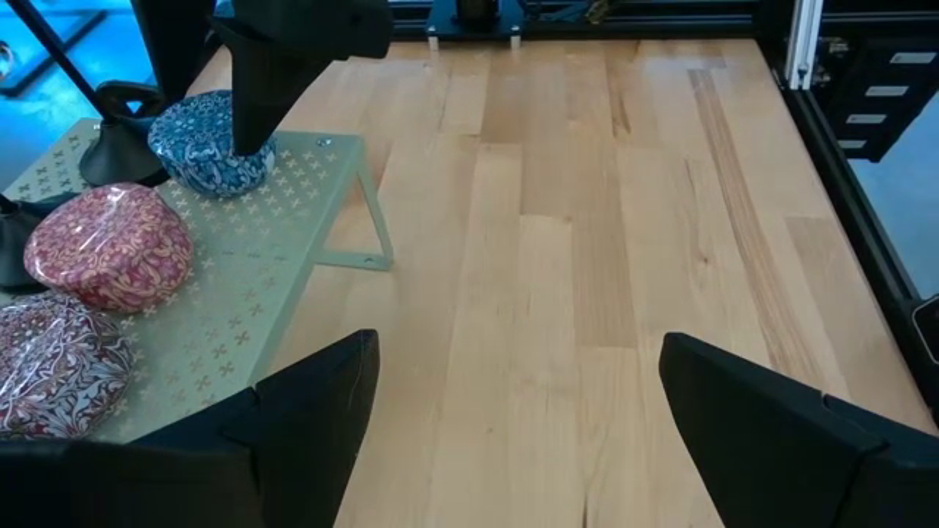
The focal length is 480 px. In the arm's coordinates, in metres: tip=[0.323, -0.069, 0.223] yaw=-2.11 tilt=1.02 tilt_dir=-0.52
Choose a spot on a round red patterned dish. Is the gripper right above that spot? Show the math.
Round red patterned dish: pixel (109, 248)
Where the gripper would land: below the image
Gap right in the image ≈ -0.177 m
Gap up in the image ≈ 0.086 m
Image right, in the arm's axes = (cos(yaw), sin(yaw)) = (cos(-2.11), sin(-2.11)) = (-0.513, -0.858)
Image up, in the arm's axes = (-sin(yaw), cos(yaw)) = (0.858, -0.513)
Move = gap right · image right + gap up · image up = -0.177 · (-0.513, -0.858) + 0.086 · (0.858, -0.513) = (0.165, 0.108) m
New position = tip + move = (0.323, -0.069) + (0.165, 0.108) = (0.488, 0.039) m
Distance to move = √(0.165² + 0.108²) = 0.197 m
Lined up (within 0.02 m)? 0.197 ≥ 0.02, so no
